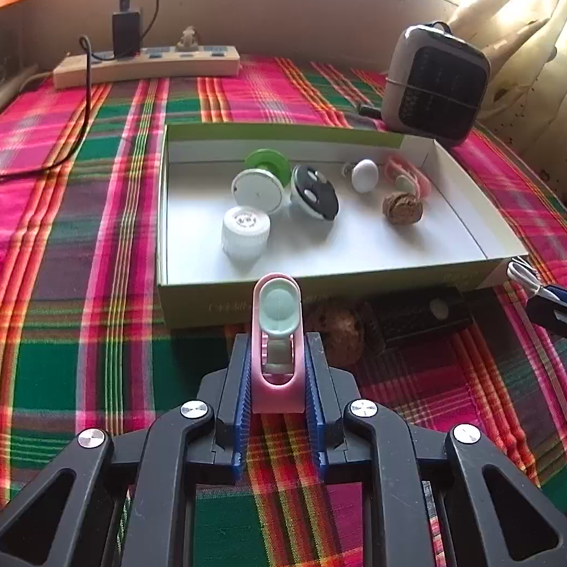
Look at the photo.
[request] If I tell someone to run a cable straight from the camera to one object, which needs more cable, the white cap at (243, 232) or the pink clip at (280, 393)?
(A) the pink clip
(B) the white cap
[reply] (B)
[request] Suppose a sound pulse were emitted from the camera. Which would it hit sooner, the white cap at (243, 232) or the power strip?
(A) the white cap
(B) the power strip
[reply] (A)
[request] Moving the power strip and the pink clip only sideways so that one eclipses the other as seen from the camera, which does the eclipsing, the pink clip or the power strip?
(A) the power strip
(B) the pink clip
[reply] (B)
